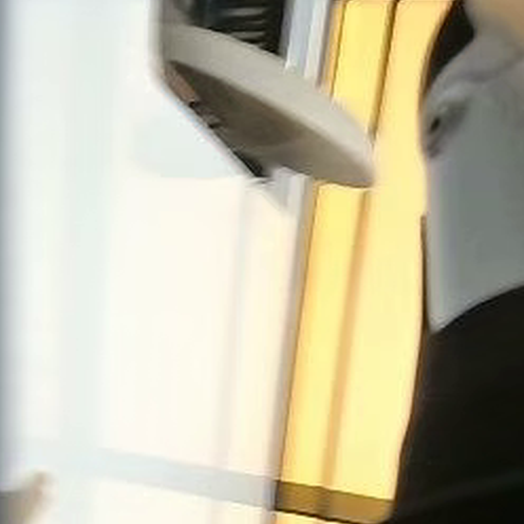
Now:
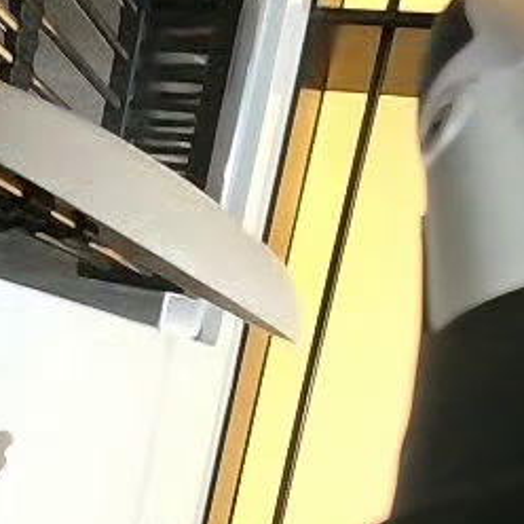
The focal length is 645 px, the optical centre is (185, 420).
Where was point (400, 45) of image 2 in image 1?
out of view
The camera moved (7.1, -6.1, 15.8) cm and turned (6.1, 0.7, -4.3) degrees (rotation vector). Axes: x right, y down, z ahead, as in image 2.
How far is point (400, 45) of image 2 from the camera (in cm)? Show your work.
Match in image 1: out of view, so can't triangulate
Depth ≈ 51.1 cm
